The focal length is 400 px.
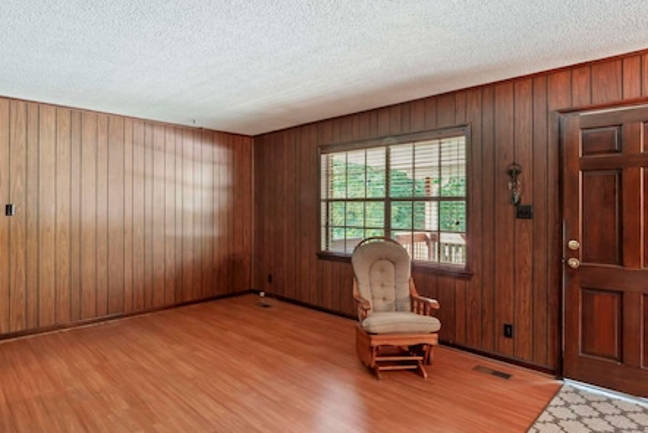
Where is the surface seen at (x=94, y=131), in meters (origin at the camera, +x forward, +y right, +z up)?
(4.48, -2.73, 1.01)

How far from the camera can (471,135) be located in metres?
3.88

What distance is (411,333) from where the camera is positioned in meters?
3.40

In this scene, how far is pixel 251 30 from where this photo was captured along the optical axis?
2.44m

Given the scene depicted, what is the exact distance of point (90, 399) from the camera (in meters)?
2.85

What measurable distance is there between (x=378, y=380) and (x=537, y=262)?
1678 mm

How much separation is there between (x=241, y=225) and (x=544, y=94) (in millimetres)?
4372

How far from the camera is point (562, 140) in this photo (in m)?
3.36

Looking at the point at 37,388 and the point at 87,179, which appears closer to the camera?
the point at 37,388

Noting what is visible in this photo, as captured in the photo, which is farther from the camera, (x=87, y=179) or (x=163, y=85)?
(x=87, y=179)

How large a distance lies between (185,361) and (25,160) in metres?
2.74

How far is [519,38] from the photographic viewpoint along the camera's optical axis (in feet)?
8.82

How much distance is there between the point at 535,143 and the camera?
3.52 meters

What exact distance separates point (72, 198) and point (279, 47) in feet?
10.4

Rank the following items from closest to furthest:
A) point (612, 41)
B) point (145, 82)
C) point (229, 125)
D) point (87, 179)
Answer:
point (612, 41), point (145, 82), point (87, 179), point (229, 125)

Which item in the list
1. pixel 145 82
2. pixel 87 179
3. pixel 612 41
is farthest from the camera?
pixel 87 179

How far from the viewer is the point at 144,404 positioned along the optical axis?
111 inches

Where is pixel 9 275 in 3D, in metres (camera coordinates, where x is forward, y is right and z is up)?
(3.97, -3.27, -0.60)

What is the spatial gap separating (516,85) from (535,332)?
7.03 ft

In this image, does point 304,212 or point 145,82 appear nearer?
point 145,82

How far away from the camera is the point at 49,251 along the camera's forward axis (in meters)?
4.22

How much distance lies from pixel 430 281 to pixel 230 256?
10.2 ft

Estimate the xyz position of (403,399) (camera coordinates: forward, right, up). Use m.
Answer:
(3.01, 0.56, -1.31)
